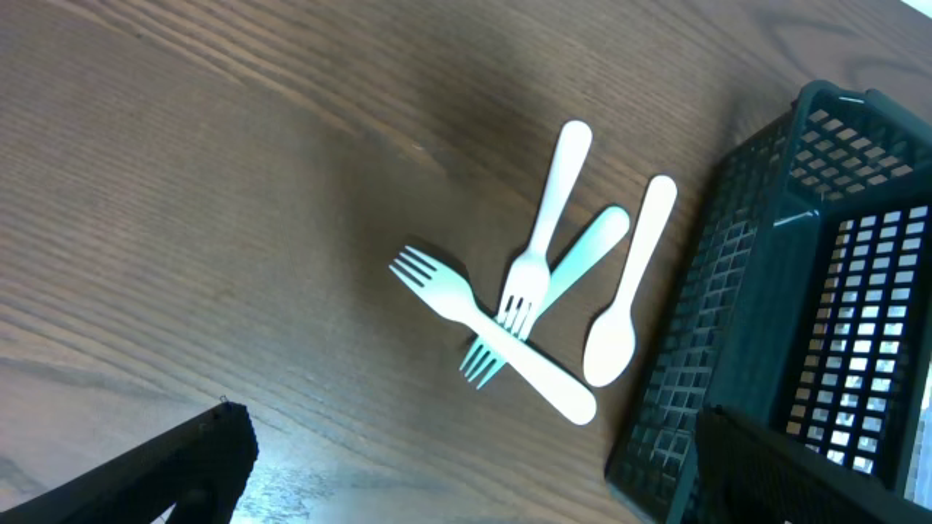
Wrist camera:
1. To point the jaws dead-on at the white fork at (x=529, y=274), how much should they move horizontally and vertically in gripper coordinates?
right by 3.8 cm and down by 6.6 cm
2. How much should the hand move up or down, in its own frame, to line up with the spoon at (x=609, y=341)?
down by 11.2 cm
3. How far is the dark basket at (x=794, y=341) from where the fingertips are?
roughly 34.2 cm
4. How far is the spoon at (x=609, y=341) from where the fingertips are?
roughly 23.7 cm
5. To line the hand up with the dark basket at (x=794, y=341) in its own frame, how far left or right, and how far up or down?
right by 23.6 cm and down by 12.9 cm
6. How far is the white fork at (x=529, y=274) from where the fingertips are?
roughly 20.8 cm
